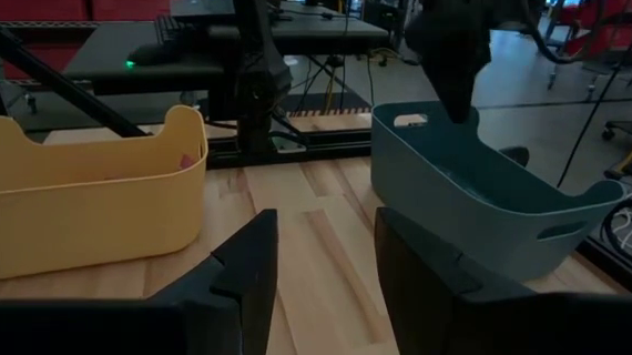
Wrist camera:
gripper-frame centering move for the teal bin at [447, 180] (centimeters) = 15.5 right and 9.2 down
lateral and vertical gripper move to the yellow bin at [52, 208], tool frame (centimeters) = 22.6 left and 10.3 down
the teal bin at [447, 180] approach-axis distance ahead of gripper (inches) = 9.4
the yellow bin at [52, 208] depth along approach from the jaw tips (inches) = 7.8
